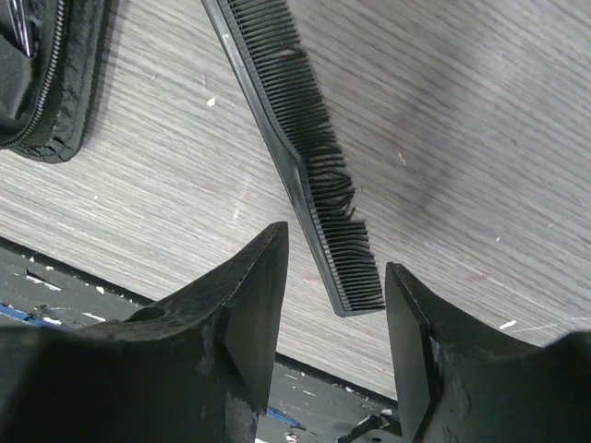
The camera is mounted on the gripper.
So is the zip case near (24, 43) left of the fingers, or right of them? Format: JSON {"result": "left"}
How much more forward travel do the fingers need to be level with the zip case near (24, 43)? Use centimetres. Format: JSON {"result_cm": 3.7}
